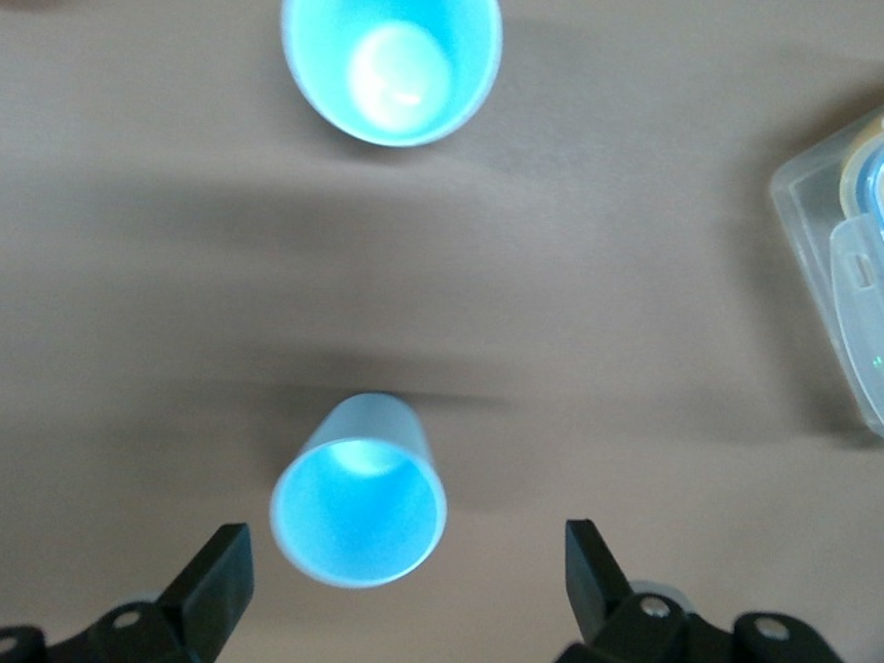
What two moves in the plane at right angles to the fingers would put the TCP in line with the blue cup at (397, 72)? Jog 1cm left and 18cm up.
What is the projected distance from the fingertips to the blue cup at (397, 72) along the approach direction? 12cm ahead.
